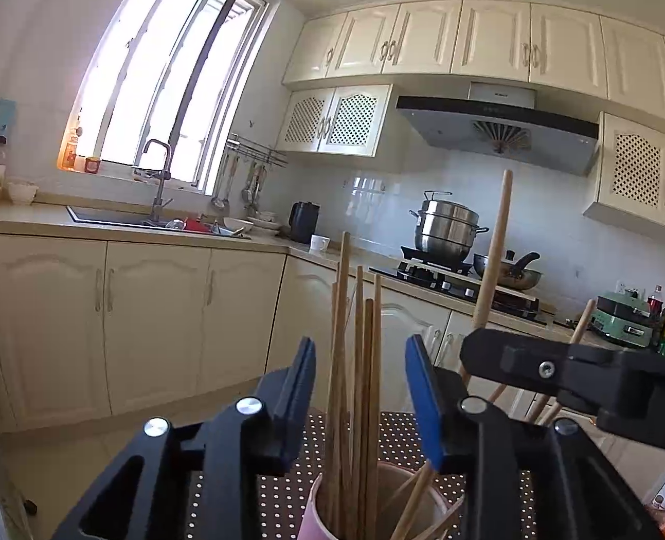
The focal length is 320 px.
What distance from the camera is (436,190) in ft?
5.878

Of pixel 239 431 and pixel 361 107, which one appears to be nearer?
pixel 239 431

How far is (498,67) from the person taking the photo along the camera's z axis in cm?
119.1

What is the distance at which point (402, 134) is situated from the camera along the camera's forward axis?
186.0 cm

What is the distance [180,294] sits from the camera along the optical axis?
3.880ft

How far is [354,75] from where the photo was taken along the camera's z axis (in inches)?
67.10

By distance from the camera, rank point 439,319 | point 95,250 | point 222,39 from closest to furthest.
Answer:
point 95,250, point 439,319, point 222,39

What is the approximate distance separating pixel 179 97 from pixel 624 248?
2675mm

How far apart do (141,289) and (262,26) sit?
1936mm

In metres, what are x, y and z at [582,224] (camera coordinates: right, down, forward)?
(1.349, -0.248, 1.320)

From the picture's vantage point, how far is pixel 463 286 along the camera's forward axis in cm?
125.5

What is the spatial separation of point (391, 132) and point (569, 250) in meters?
1.243

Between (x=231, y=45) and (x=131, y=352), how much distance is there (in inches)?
76.31

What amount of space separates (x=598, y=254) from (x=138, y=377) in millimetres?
2293

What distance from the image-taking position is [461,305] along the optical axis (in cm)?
112.9

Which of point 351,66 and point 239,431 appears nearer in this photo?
point 239,431

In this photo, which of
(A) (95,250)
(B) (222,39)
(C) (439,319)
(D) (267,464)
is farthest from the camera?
(B) (222,39)

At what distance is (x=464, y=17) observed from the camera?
50.51 inches

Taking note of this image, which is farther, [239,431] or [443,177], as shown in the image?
[443,177]

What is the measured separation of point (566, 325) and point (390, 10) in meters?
2.146

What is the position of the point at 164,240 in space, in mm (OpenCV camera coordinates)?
(-632, -108, 1071)

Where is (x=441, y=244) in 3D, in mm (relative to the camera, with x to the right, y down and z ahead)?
(504, -121, 1421)

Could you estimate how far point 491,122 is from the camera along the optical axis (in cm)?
121.5
